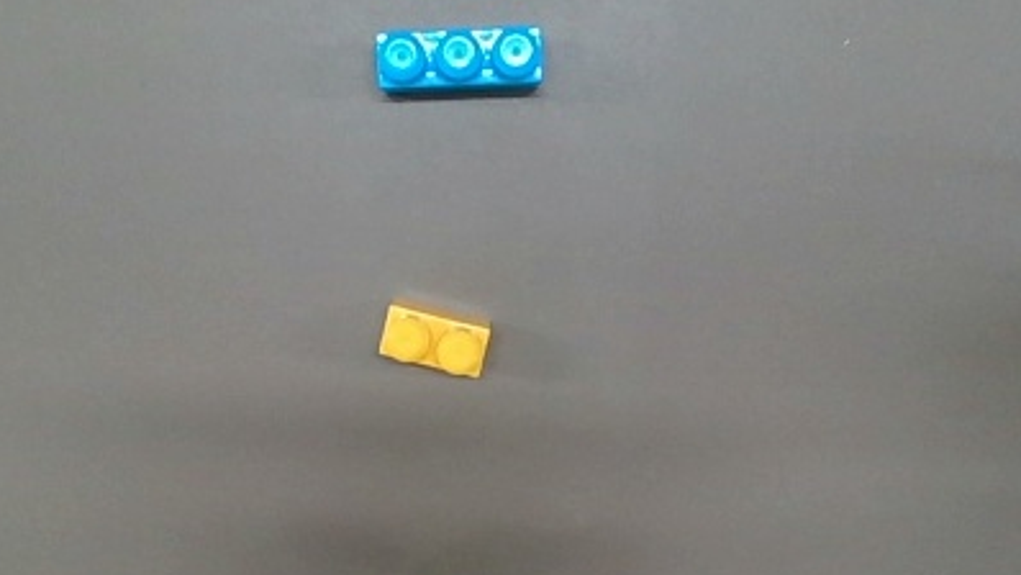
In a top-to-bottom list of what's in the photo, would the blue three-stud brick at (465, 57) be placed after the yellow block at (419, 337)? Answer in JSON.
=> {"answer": "no"}
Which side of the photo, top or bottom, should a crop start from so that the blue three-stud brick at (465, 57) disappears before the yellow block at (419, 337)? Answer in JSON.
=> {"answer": "top"}
